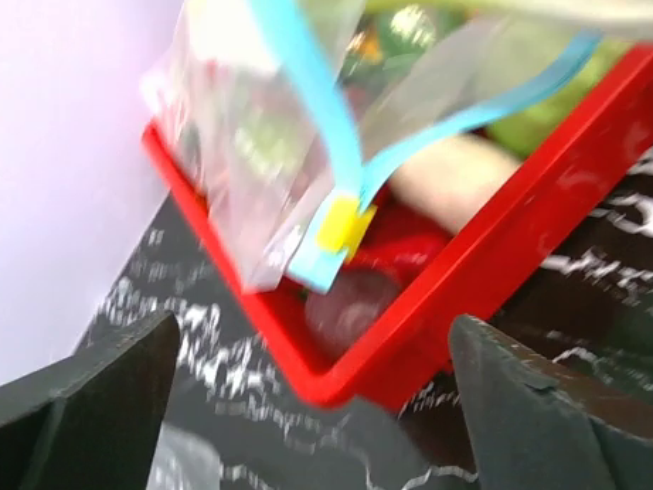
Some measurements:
Input: Please report the distance between the lens and the spot at pixel (186, 262). Report lengths in inches. Tell me briefly.
Output: The camera is 21.9 inches from the spot at pixel (186, 262).
Input: Compare the depth of the spot at pixel (587, 78) and the spot at pixel (412, 428); which is closer to the camera? Tell me briefly.
Output: The spot at pixel (587, 78), by the look of it.
Input: What is the distance between the camera and the spot at pixel (88, 169)? Report lengths in inches. Tell me briefly.
Output: The depth is 23.5 inches.
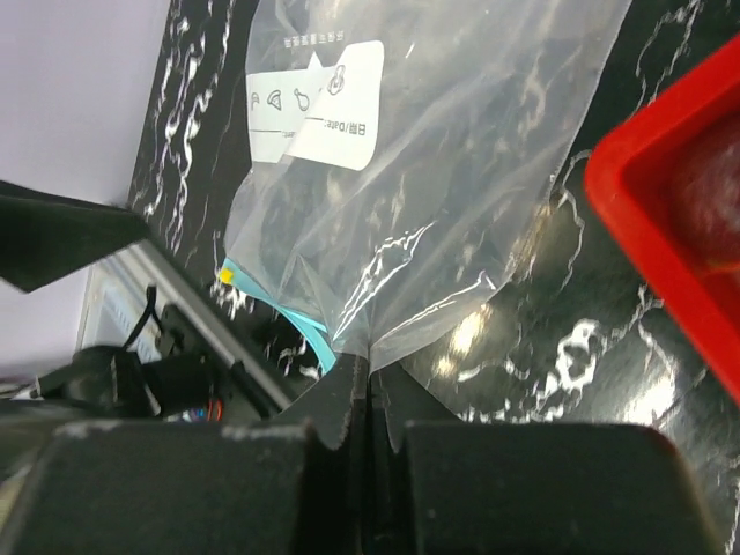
Input: Please report the distance between the lens and the spot at pixel (228, 223). Report lengths in inches. Tell me briefly.
Output: The camera is 18.1 inches from the spot at pixel (228, 223).
Input: Compare the depth of the spot at pixel (703, 386) and the spot at pixel (216, 84); which is closer to the camera? Tell me briefly.
Output: The spot at pixel (703, 386), by the look of it.
Input: What is the distance between the camera and the spot at pixel (659, 341)? Report lengths in inches. Tell me briefly.
Output: The depth is 9.5 inches.
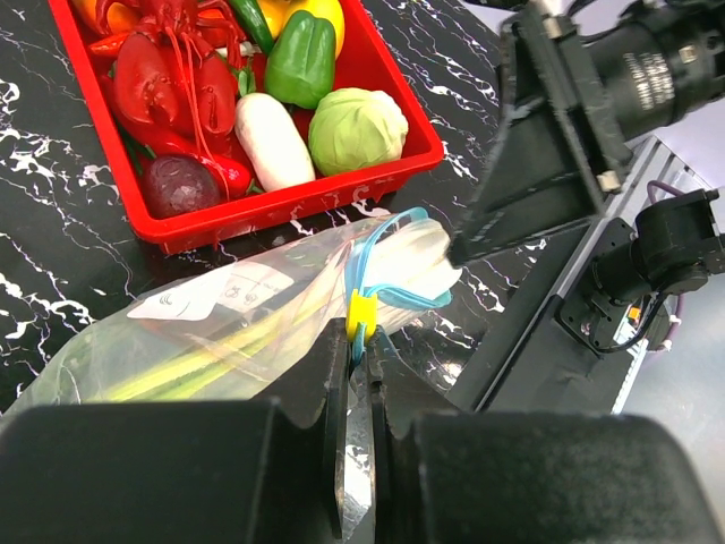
Input: Please report the distance between the lens and the spot at pixel (329, 110). Report lengths in inches. Tell me briefly.
Output: The camera is 16.5 inches from the spot at pixel (329, 110).
Input: Compare the depth of the spot at pixel (675, 109) and the spot at pixel (483, 125); which is closer to the camera? Tell me briefly.
Output: The spot at pixel (675, 109), by the look of it.
Input: What is the distance between the camera and the spot at pixel (521, 387)? Report lengths in inches. Tell me briefly.
Output: The depth is 17.9 inches.
